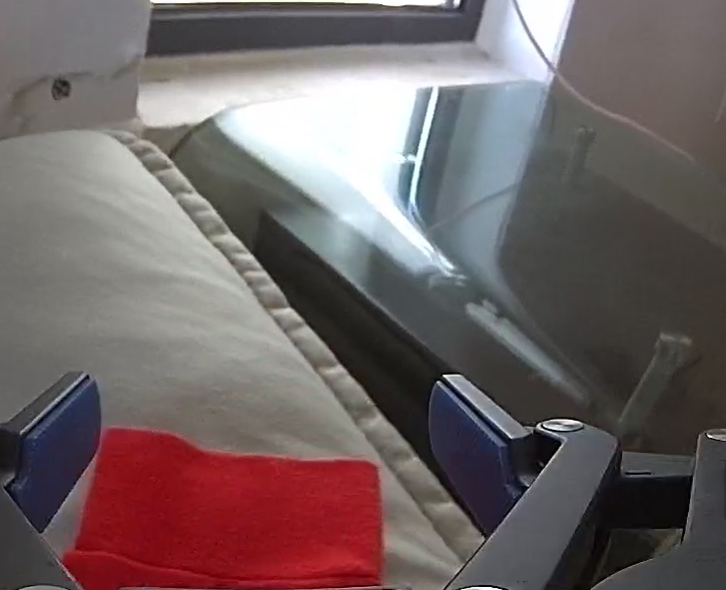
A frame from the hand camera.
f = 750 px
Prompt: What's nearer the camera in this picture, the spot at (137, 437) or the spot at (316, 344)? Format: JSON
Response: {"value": "spot at (137, 437)"}

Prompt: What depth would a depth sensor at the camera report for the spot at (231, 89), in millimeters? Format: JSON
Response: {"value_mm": 596}

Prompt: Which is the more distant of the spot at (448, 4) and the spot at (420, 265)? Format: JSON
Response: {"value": "spot at (448, 4)"}

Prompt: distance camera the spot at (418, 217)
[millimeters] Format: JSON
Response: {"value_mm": 513}

